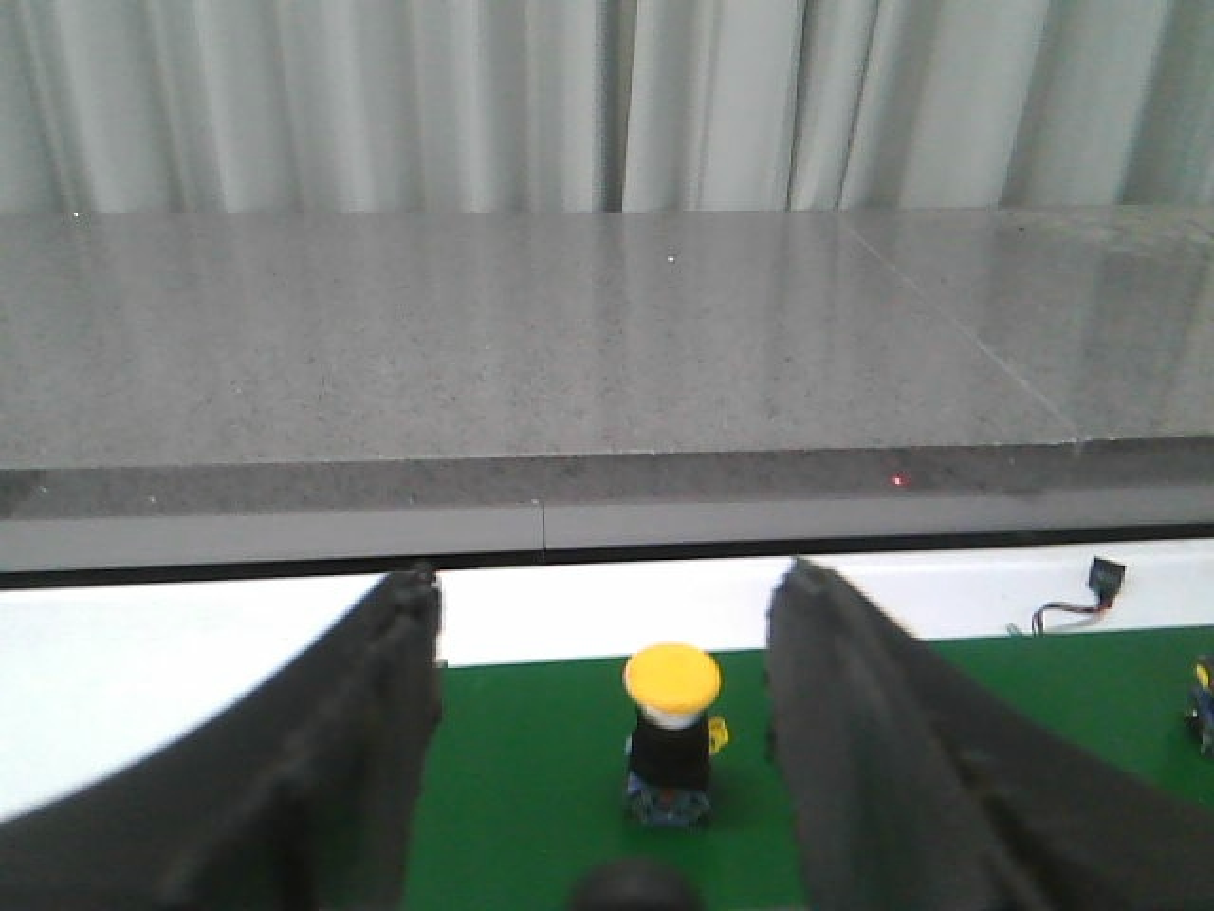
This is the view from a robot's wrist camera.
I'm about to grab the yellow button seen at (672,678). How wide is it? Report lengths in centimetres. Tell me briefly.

Around 3.8 centimeters, I'd say.

